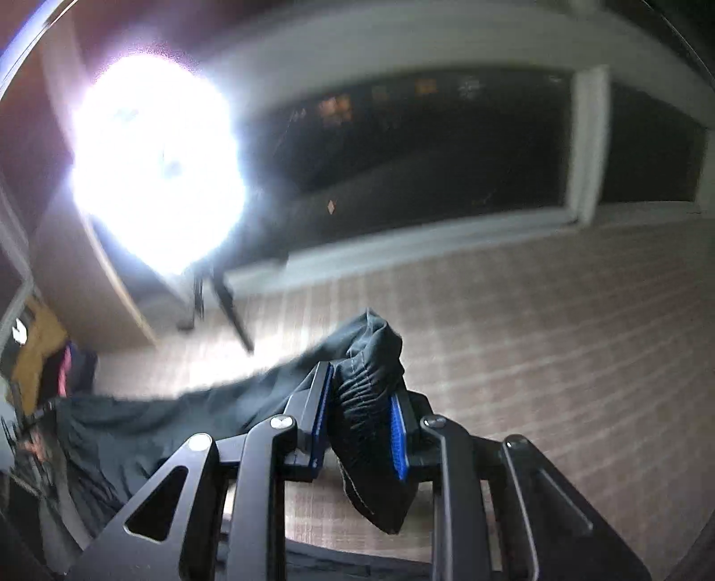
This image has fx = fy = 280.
Looking at this photo, what's the depth of the surface at (x=515, y=183)? Round it.

0.41 m

How far off is the surface at (x=315, y=246) from whoever took this picture? Round it.

0.52 m

Depth to the surface at (x=334, y=64), please. Round it.

0.27 m

Please determine how far apart the surface at (x=357, y=403) and the surface at (x=368, y=73) are. Round it.

0.39 m

What distance is the surface at (x=357, y=403) from the camera at? Round it.

0.10 m

